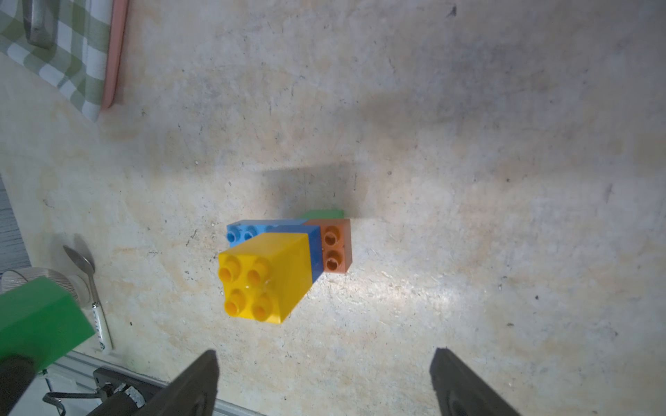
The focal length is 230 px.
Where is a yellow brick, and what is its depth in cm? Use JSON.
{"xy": [264, 273], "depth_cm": 10.7}
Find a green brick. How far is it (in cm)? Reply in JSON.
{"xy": [59, 327], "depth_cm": 12.0}
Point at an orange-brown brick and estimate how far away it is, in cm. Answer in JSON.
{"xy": [336, 228], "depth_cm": 15.3}
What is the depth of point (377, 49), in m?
0.17
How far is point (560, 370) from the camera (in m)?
0.18
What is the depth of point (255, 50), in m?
0.20
